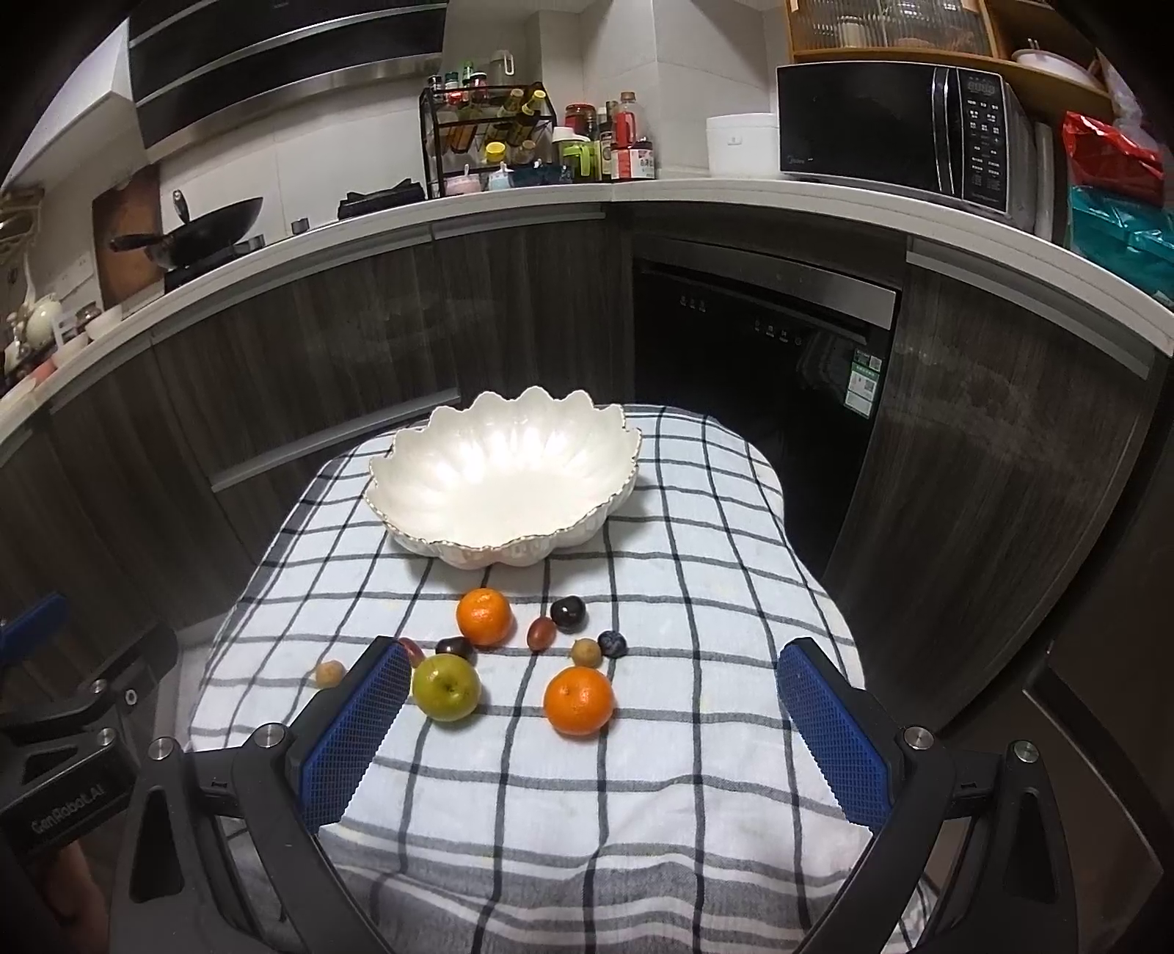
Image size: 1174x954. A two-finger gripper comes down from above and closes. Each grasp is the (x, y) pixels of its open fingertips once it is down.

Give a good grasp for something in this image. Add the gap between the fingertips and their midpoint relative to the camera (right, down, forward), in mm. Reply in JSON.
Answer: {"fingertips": [[531, 716], [629, 701]], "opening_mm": 66, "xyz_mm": [-9, 135, 278]}

